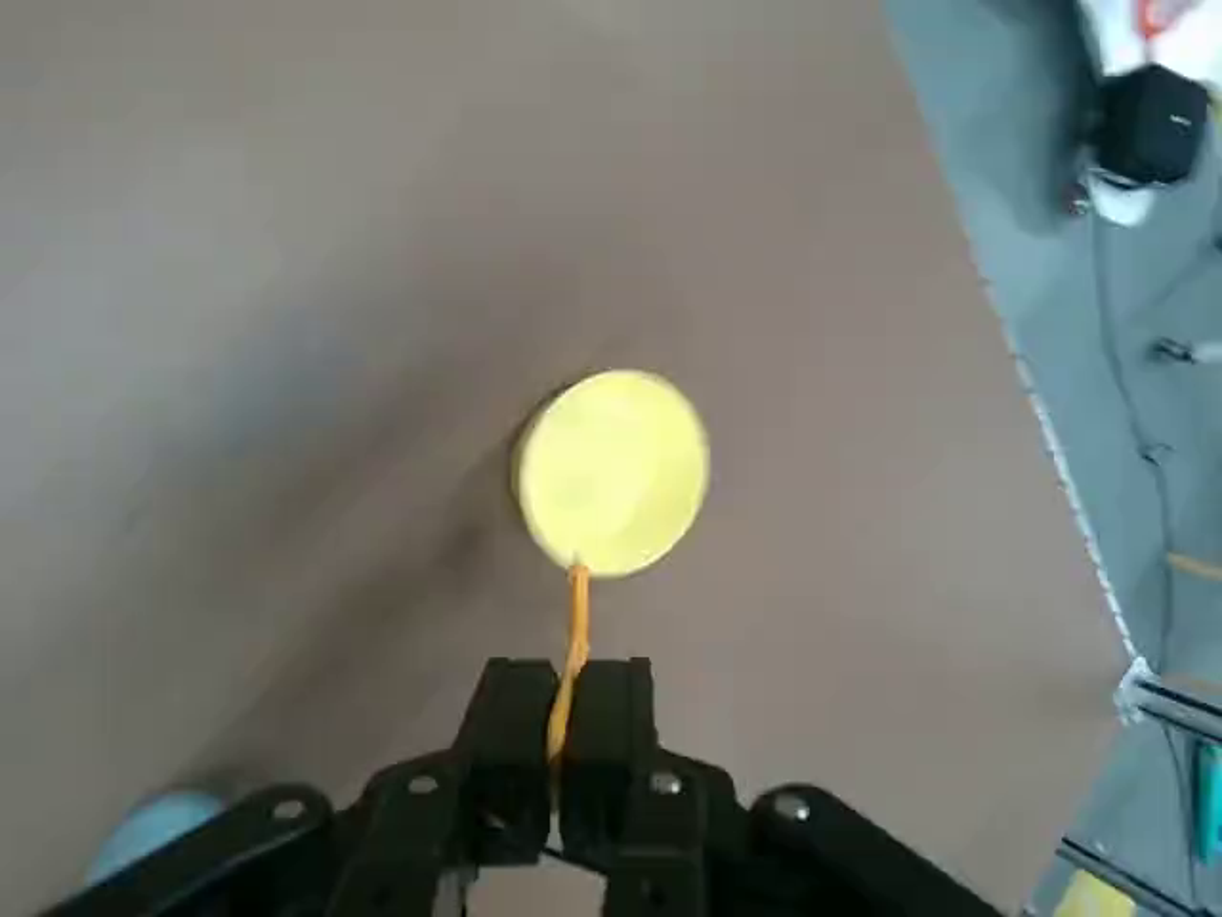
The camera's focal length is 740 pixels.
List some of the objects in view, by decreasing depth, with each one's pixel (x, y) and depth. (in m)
- black box: [1154, 119], 1.580 m
- yellow round lid: [613, 470], 0.469 m
- light blue round object: [155, 824], 0.352 m

